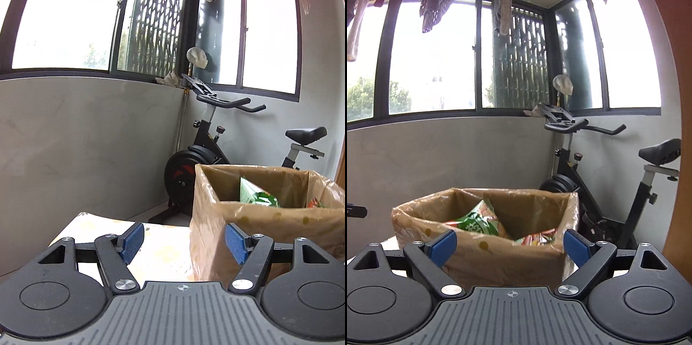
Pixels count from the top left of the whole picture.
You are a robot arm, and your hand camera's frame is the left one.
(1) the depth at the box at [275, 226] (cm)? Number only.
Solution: 19.1
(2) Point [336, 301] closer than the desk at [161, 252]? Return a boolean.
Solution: true
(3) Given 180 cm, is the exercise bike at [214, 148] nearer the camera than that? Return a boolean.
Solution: true
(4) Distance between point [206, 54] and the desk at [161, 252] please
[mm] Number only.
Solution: 1787
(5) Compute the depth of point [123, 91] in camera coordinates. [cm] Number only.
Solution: 118.9
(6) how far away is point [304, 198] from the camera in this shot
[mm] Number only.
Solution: 396
